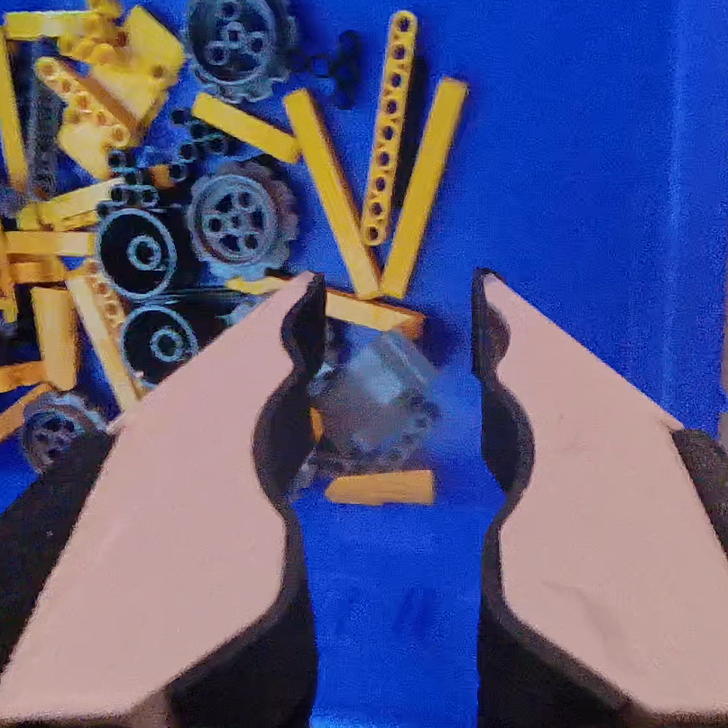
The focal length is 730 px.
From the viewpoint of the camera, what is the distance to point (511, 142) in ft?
0.74

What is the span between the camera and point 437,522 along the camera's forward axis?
25.2 centimetres

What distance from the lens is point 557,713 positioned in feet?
0.23

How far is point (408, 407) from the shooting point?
0.25 m

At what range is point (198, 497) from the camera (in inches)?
3.41

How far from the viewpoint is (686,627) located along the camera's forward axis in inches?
2.70

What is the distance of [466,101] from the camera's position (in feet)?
0.74

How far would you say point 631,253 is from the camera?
222mm

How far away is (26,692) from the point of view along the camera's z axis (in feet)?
0.22

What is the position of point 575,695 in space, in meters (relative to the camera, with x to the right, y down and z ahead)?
(0.020, 0.031, 0.067)
